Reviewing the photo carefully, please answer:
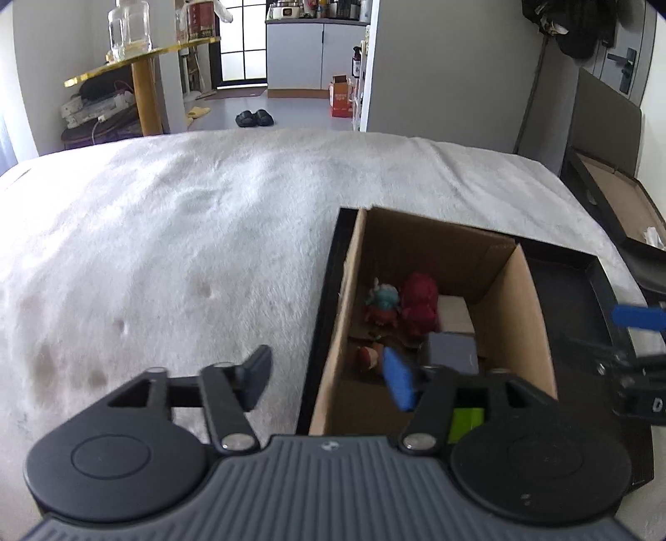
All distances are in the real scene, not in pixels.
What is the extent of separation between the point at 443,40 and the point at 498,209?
1.212 meters

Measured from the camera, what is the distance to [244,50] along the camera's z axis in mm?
2385

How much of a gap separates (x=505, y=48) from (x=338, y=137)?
128.0cm

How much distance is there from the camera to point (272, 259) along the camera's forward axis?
1.153 feet

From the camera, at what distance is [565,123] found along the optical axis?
1.008 metres

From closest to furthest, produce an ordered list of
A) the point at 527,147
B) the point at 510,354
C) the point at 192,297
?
the point at 510,354, the point at 192,297, the point at 527,147

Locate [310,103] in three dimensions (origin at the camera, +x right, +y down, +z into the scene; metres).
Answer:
(-0.143, -1.414, 2.246)

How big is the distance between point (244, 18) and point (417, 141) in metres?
2.824

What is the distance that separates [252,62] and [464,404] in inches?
131.59

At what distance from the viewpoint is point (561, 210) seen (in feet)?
1.602

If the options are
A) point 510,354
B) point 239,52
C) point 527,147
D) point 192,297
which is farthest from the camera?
point 239,52

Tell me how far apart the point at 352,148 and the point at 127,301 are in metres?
0.508

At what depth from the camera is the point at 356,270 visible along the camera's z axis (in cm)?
20.7

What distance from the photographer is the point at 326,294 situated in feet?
0.993

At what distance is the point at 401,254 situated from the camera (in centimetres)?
28.0

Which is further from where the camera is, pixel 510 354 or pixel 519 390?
pixel 510 354

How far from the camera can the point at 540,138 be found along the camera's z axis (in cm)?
123.1

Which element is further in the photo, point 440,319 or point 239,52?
point 239,52

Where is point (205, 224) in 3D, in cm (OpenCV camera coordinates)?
(-16.8, -7.2, 39.8)

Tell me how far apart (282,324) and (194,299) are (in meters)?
0.101

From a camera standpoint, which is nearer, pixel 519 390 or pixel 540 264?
pixel 519 390

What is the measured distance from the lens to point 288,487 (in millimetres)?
46

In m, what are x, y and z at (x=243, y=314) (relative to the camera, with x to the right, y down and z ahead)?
(-0.083, 0.036, 0.293)
